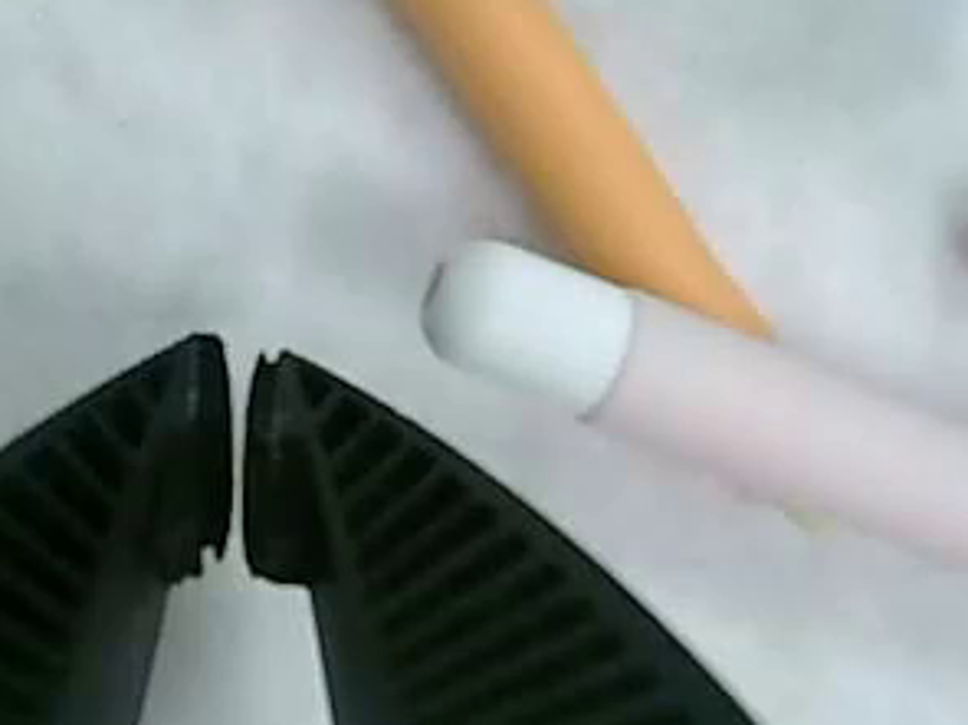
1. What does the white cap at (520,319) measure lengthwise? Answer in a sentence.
Measured end to end, the white cap at (520,319) is approximately 2.0 cm.
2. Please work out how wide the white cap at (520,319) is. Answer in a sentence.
The width across the white cap at (520,319) works out to 1.2 cm.
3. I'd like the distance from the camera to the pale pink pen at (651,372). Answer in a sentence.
The range from the camera to the pale pink pen at (651,372) is 14.3 cm.
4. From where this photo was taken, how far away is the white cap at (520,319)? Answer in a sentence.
Along the camera's viewing axis, the white cap at (520,319) is 14.0 cm out.
